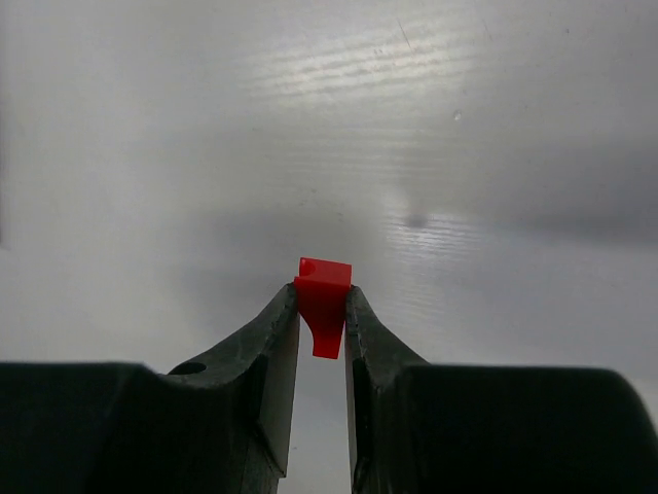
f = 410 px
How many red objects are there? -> There is one red object.
Which sits in front relative to the camera, the spot at 5,185 or the spot at 613,129? Tell me briefly. -> It's the spot at 613,129.
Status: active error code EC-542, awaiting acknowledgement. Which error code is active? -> EC-542
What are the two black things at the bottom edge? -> Gripper fingers
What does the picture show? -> A black two-fingered gripper holds a small red block above a plain, shiny grey-white surface.
